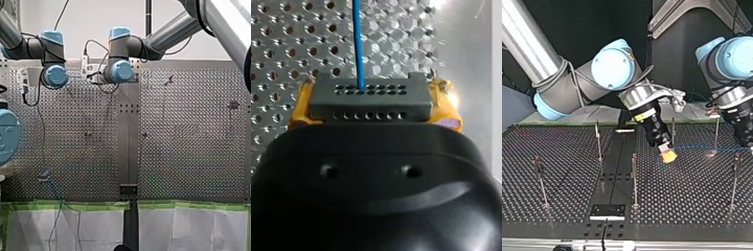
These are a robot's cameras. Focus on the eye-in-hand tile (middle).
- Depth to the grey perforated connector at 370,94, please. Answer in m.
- Approx. 0.127 meters.
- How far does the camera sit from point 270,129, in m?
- Approx. 0.302 meters.
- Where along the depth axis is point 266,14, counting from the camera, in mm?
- Approx. 284 millimeters.
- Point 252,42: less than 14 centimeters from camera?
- No.
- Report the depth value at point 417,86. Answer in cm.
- Approx. 13.0 centimeters.
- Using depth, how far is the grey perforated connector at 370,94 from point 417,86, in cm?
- Approx. 2.0 centimeters.
